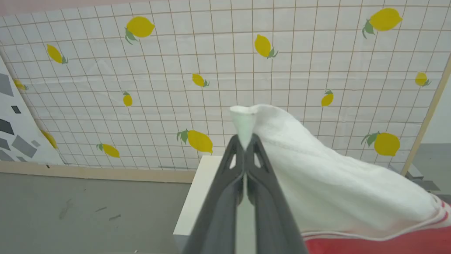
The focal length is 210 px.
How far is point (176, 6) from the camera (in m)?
0.506
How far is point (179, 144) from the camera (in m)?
0.727
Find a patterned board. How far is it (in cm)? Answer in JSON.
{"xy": [134, 71], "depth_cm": 60.2}
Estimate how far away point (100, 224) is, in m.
0.707
